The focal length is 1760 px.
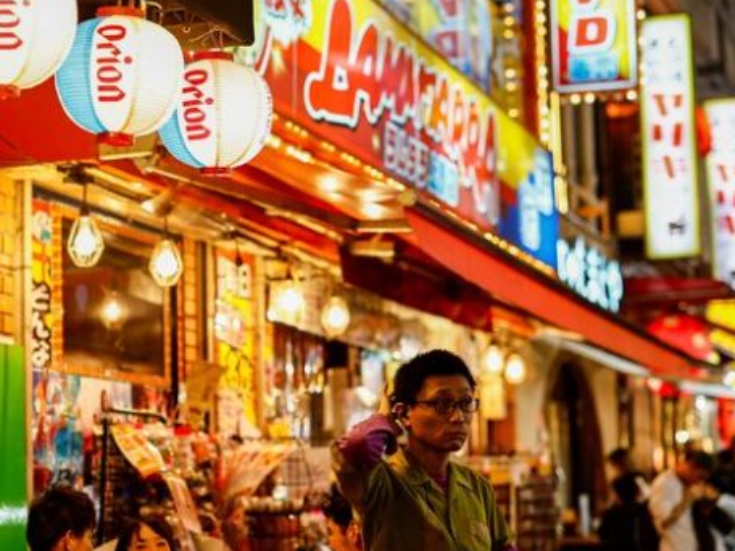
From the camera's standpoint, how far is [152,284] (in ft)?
41.8

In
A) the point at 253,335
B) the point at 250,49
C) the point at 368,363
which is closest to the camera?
the point at 250,49

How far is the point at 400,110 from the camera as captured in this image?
1551 centimetres

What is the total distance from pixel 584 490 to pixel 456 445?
20668 mm

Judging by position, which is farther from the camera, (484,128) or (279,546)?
(484,128)

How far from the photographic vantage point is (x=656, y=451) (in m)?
31.0

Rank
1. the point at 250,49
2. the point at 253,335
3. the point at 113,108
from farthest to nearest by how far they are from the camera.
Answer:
the point at 253,335 → the point at 250,49 → the point at 113,108

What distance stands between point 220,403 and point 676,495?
6.03 meters

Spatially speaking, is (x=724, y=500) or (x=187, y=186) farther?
(x=724, y=500)

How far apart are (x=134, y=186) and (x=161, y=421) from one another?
1823mm

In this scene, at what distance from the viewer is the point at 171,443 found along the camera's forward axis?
11.3m

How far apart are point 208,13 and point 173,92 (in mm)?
745

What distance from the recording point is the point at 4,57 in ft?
23.0

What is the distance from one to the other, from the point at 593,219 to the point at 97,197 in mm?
16644

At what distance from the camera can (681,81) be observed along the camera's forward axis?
26.6 meters

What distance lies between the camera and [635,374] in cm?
2612

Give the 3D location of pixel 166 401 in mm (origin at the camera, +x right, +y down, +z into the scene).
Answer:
(-1451, 915, 12692)

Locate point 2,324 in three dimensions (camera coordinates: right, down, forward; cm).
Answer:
(-218, 29, 1043)

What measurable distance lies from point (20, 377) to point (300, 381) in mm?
5898

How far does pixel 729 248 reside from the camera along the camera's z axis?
32549 millimetres

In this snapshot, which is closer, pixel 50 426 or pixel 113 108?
pixel 113 108

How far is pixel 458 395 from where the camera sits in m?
6.53

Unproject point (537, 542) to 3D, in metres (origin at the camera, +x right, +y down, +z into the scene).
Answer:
(1.83, 2.88, 19.05)
